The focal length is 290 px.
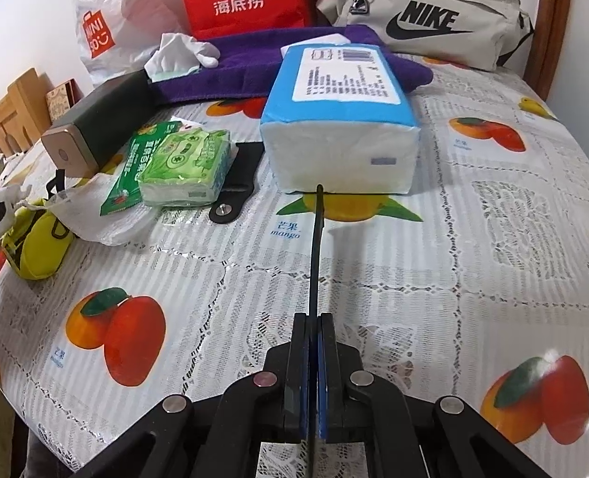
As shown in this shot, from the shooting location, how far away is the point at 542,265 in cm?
13.3

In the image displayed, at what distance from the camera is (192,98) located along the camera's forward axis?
29.0 centimetres

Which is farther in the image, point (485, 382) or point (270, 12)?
point (270, 12)

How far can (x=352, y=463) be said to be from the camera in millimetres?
90

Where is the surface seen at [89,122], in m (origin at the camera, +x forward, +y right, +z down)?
(0.213, -0.202, -0.115)

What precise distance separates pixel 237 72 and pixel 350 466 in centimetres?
33.3

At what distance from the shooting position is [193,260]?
0.163 metres

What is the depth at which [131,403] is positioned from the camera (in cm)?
11.2

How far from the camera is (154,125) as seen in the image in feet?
0.861

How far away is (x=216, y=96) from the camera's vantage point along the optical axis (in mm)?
285

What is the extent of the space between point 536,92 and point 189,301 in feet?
2.452

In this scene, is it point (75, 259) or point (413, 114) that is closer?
point (413, 114)

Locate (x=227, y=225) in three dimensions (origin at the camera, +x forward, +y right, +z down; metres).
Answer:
(0.176, -0.042, -0.008)

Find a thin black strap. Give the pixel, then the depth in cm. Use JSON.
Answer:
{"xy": [317, 248], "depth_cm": 14.6}

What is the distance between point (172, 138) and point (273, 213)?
0.352 ft

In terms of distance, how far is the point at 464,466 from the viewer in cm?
3.6

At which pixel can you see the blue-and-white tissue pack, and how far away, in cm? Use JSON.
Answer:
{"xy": [344, 126], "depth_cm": 14.4}

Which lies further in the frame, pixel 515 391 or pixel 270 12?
pixel 270 12

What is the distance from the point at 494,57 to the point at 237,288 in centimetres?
53.4
